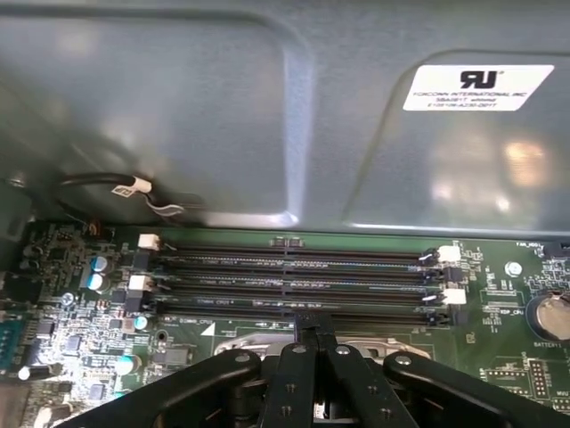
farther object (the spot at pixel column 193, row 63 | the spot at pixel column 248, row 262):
the spot at pixel column 248, row 262
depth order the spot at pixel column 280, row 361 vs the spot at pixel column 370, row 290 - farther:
the spot at pixel column 370, row 290
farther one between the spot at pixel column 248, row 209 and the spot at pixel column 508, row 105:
the spot at pixel column 248, row 209
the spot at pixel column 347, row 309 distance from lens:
174 mm
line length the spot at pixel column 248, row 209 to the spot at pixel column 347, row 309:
70 mm
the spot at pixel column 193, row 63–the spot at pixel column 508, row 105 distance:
81 mm
